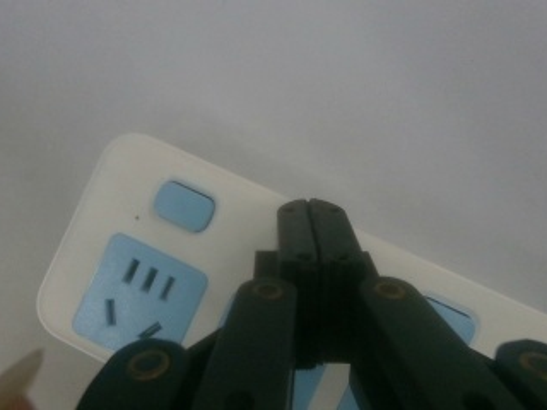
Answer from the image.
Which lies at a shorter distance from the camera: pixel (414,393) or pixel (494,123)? Pixel (414,393)
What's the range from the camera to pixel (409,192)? 140 millimetres
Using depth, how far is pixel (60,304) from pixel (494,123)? 165 millimetres
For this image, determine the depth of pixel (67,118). 149 millimetres
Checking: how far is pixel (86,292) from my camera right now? 116 millimetres
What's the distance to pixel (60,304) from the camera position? 116 millimetres
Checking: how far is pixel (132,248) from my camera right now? 115 millimetres
